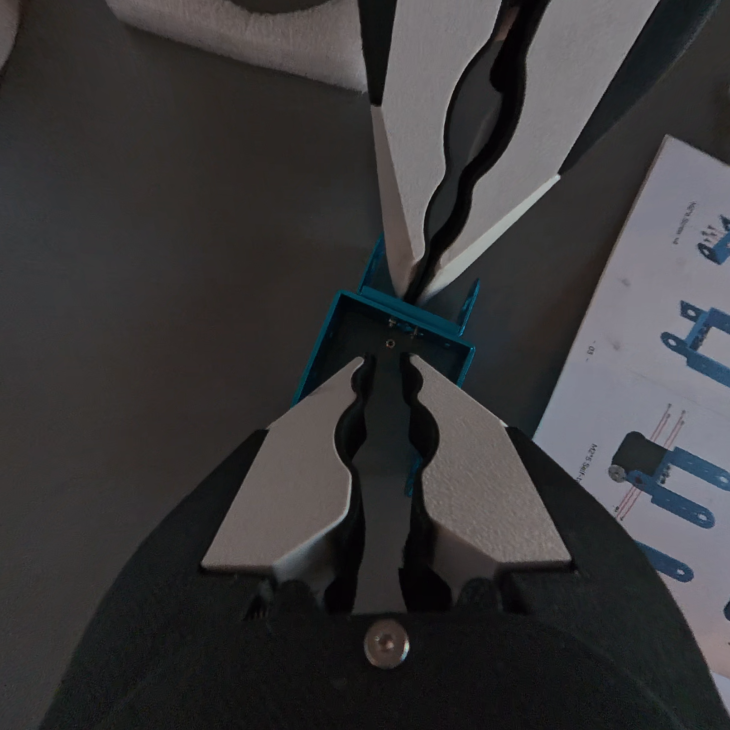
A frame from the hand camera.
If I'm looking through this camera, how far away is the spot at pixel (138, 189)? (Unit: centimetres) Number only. 17.0
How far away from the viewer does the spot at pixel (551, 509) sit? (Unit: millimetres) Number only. 69
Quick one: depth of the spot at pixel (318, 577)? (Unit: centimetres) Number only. 6.9
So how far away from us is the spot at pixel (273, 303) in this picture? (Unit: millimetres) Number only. 164
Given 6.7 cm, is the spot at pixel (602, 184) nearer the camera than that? no
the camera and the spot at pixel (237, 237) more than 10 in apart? no
